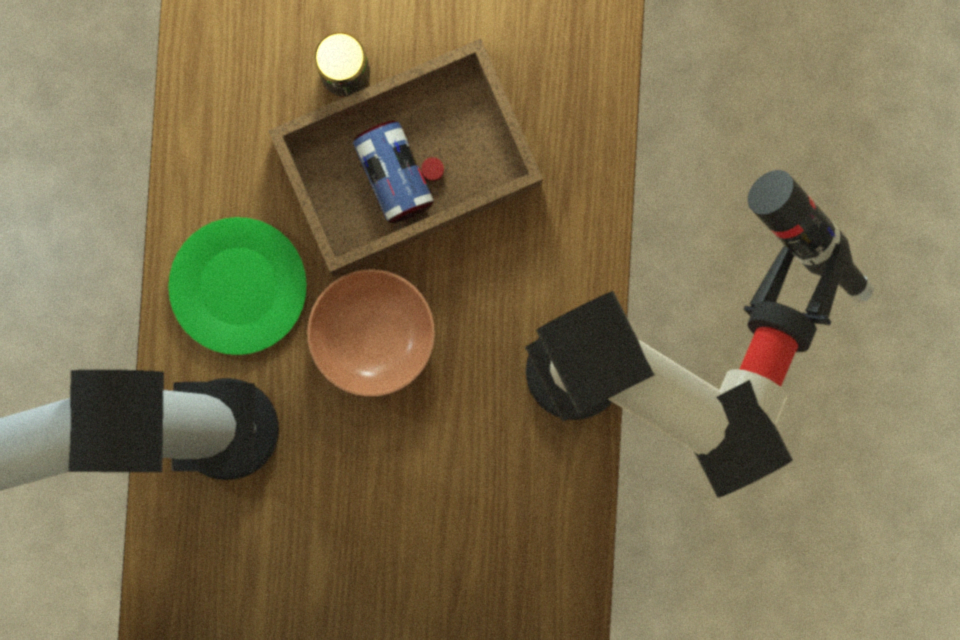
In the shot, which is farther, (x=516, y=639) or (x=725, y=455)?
(x=516, y=639)

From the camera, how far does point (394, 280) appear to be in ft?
9.961

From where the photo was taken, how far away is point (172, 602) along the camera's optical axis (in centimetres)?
304.5

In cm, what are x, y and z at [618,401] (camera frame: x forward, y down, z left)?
(261.1, 9.1, -15.5)

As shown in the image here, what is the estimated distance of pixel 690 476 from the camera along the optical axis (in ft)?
12.945

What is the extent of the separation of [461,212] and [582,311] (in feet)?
1.564

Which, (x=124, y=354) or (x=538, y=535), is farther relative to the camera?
(x=124, y=354)

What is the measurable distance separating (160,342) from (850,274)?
0.913 meters

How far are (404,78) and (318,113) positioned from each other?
120mm

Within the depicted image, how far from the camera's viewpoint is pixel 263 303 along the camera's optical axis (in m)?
3.065

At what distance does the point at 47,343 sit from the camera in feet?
13.000

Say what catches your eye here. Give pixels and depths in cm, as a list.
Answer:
- bottle (804, 229): 269.5 cm

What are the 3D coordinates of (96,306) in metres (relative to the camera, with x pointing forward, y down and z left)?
(3.966, -0.023, 0.654)

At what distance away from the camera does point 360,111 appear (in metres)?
3.081

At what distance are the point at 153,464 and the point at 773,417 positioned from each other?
0.709 m

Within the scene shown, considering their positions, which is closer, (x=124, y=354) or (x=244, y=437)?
(x=244, y=437)

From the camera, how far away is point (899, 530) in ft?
12.924

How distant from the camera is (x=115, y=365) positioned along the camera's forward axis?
12.991 feet
